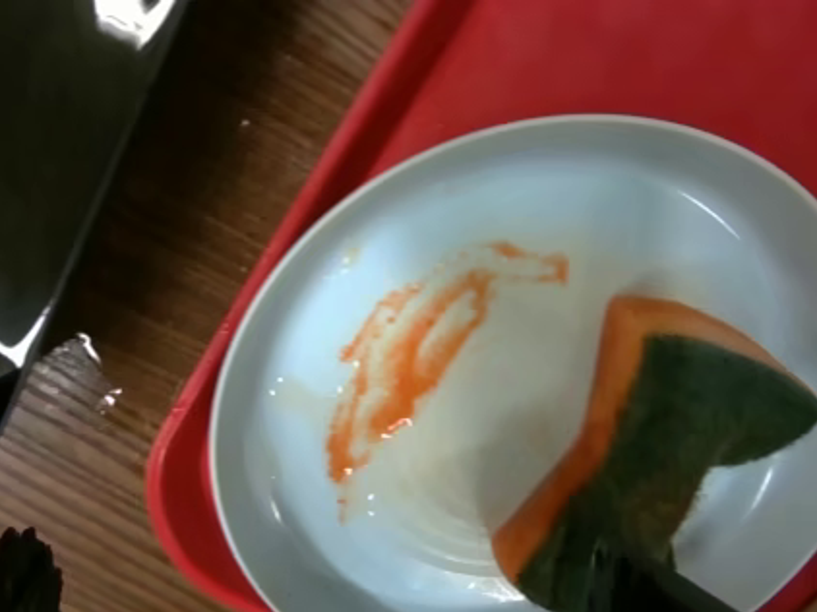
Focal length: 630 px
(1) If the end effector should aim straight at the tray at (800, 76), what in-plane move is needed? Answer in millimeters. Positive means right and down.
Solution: (122, -65)
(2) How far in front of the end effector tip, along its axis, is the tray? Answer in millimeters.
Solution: 102
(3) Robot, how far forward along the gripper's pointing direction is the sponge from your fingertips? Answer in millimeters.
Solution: 62
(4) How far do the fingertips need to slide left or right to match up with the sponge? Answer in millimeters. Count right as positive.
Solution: 94
